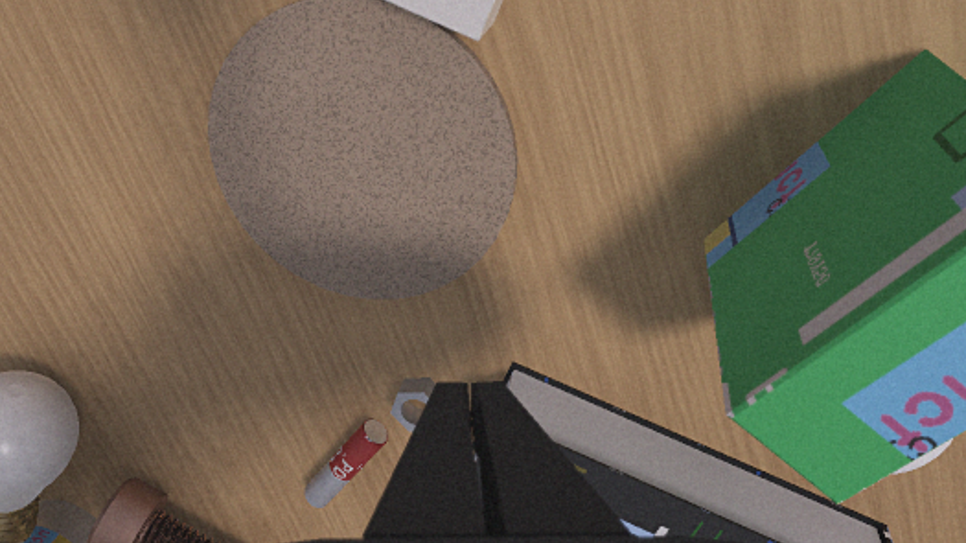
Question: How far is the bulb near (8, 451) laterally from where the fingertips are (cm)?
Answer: Left by 15.6 centimetres

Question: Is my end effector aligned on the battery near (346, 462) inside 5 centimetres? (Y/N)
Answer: N

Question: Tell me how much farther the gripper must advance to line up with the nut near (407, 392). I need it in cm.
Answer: 7.5 centimetres

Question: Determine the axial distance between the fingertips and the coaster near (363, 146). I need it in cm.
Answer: 7.8 centimetres

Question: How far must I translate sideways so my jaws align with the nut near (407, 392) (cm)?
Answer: Left by 1.4 centimetres

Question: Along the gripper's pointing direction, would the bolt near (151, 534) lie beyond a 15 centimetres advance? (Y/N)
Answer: N

